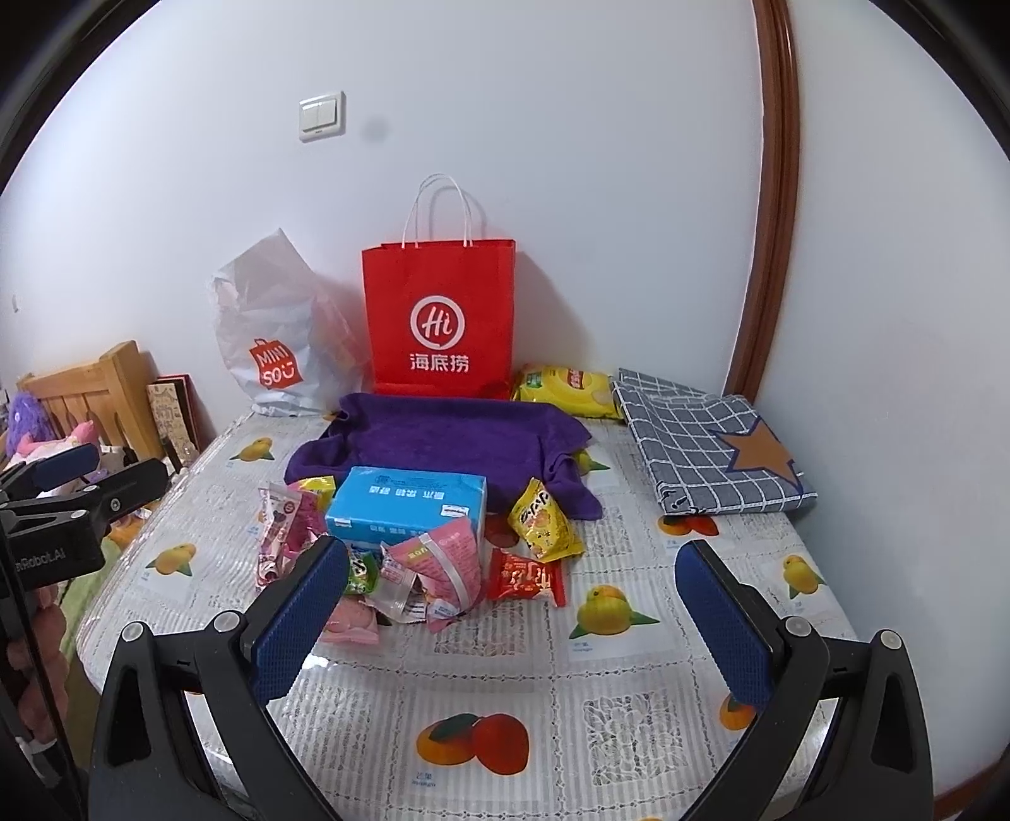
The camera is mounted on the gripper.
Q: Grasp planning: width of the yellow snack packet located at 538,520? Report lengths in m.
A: 0.044 metres
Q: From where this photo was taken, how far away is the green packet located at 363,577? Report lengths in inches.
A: 11.9 inches
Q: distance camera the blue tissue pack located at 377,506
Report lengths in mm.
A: 358 millimetres
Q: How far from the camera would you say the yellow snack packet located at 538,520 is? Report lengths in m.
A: 0.374 metres
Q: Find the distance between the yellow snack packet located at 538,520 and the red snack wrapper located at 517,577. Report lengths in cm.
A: 6.3 centimetres
